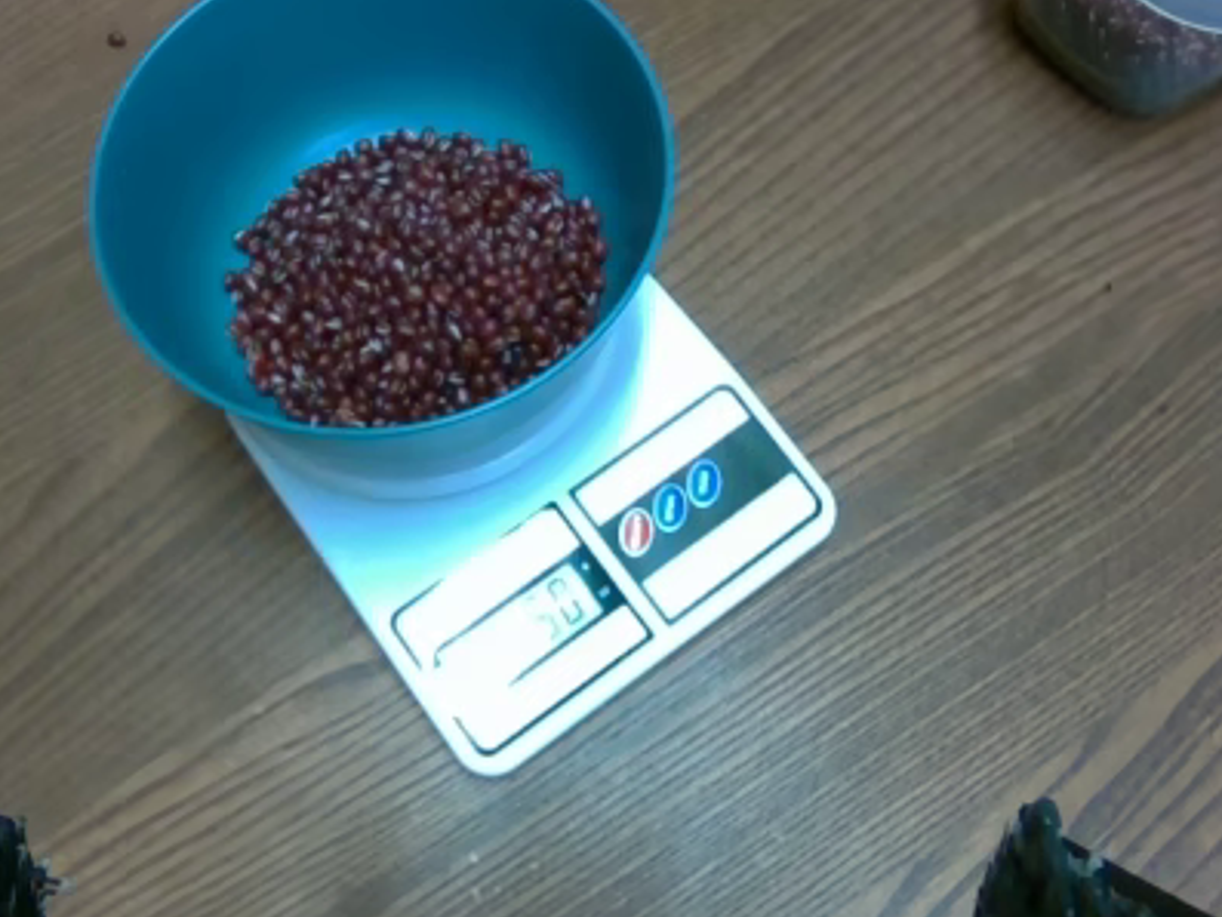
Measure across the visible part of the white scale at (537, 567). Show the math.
True size: about 15.1 cm
Edges: (354, 607), (721, 358)
Apparent size = sqrt((721 - 354)^2 + (607 - 358)^2) = 443 px
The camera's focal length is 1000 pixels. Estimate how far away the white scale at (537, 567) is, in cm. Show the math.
Distance = focal length * true size / apparent size = 1000 * 15.1 / 443 = 34.1 cm
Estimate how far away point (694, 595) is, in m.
0.33
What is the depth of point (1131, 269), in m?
0.38
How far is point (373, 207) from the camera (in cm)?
34.0
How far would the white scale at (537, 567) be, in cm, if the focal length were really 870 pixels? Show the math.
Distance = focal length * true size / apparent size = 870 * 15.1 / 443 = 29.7 cm
